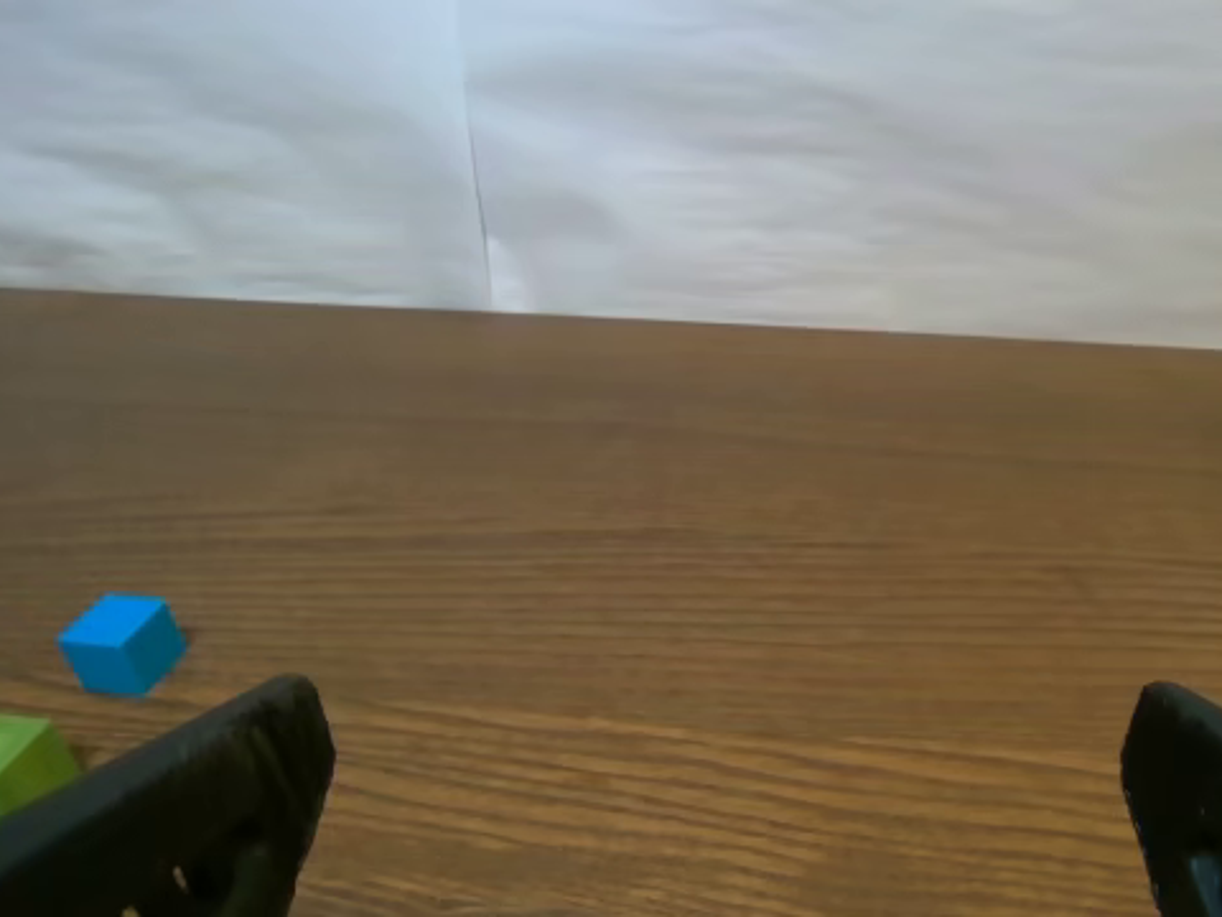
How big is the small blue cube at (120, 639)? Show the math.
Actual span ~ 3.8 cm
Edge pixels: (92, 606), (156, 682)
Span in pixels = sqrt((156 - 92)**2 + (682 - 606)**2) = 99 px
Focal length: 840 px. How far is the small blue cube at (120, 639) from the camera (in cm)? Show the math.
Depth = focal length * actual span / span in pixels = 840 * 3.8 / 99 = 32.2 cm
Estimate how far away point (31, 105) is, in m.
0.600
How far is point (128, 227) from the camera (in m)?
0.644
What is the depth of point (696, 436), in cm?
49.5
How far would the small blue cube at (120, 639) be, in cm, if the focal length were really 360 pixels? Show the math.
Depth = focal length * actual span / span in pixels = 360 * 3.8 / 99 = 13.8 cm
